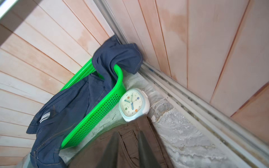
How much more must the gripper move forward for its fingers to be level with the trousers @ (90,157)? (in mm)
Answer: 98 mm
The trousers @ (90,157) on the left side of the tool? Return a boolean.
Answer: true
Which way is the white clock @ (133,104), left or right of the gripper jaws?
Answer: right
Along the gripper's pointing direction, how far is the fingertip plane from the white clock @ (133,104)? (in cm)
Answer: 17.6 cm
